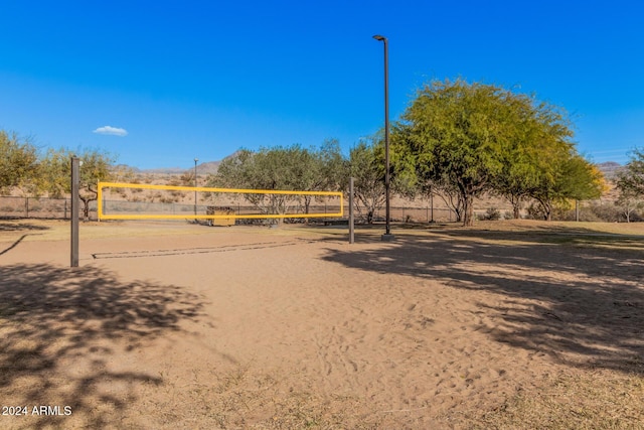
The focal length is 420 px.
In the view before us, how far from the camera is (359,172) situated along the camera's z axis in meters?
40.8

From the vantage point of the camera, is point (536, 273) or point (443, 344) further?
point (536, 273)

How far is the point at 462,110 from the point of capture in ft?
80.0

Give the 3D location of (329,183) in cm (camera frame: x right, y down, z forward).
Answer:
(77, -318, 4288)

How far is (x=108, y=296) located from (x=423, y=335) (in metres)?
5.43

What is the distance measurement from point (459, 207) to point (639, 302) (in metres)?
33.9

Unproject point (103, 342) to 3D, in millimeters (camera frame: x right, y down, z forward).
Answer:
(-2558, 1494, 4918)

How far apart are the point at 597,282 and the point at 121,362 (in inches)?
347

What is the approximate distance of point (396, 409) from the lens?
11.3 ft

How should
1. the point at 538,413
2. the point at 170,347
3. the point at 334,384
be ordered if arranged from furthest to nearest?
the point at 170,347 > the point at 334,384 > the point at 538,413

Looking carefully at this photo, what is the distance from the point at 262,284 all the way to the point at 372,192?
1344 inches

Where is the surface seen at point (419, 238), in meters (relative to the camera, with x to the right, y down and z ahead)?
(4.70, 1.12, 20.36)

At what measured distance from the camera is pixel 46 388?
367 centimetres

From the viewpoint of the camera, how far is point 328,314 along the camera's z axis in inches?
253

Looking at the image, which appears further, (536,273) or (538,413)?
(536,273)

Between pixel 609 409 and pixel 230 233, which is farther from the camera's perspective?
pixel 230 233

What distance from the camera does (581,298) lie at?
716 cm

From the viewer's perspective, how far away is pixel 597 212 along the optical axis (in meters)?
45.9

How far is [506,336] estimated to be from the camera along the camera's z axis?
5.23 meters

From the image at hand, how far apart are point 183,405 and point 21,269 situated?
896 centimetres

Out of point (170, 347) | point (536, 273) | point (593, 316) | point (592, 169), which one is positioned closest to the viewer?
point (170, 347)

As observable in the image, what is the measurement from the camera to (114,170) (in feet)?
131

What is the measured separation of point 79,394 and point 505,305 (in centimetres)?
591
